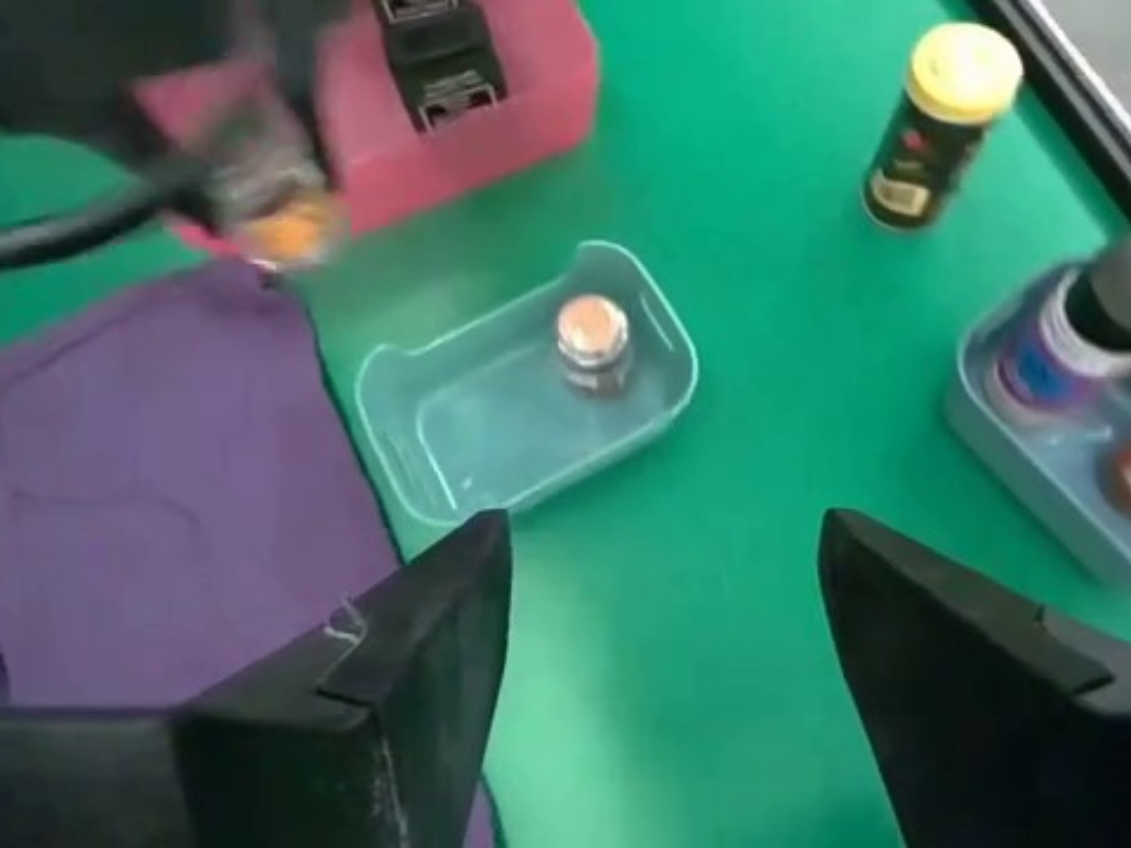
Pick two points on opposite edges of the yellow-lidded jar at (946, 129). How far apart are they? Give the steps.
Actual size: about 4.2 cm
Edges: (896, 111), (978, 141)
Size in the image = sqrt((978 - 896)^2 + (141 - 111)^2) = 87 px
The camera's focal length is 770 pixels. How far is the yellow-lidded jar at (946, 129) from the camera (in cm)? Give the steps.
Depth = focal length * actual size / size in the image = 770 * 4.2 / 87 = 37.2 cm
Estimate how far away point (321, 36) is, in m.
0.242
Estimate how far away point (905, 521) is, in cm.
39.5
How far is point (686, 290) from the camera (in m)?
0.445
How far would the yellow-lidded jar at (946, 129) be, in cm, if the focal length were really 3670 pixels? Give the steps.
Depth = focal length * actual size / size in the image = 3670 * 4.2 / 87 = 177.2 cm
